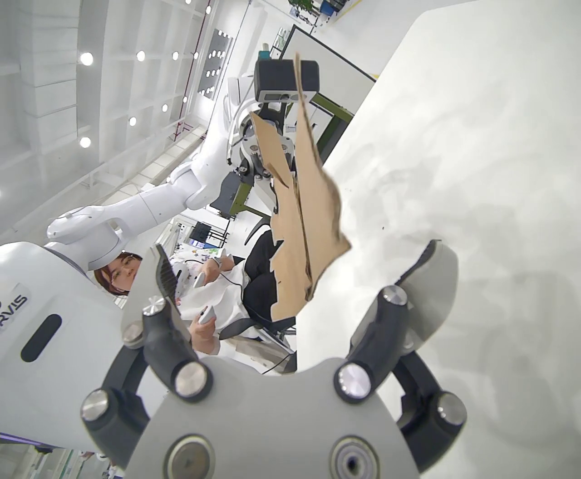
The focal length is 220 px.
How far does point (159, 42) sit from point (355, 95), in centimetres? Roughly is fine. around 523 cm
How far does point (346, 282) sit from point (66, 194), in centimetres? Roughly is fine. around 538 cm
How far does point (487, 221) sit from point (496, 391), in centimetres? Roughly is fine. around 14 cm
please estimate depth for point (155, 396)
Answer in centimetres. Roughly is fine. around 34 cm
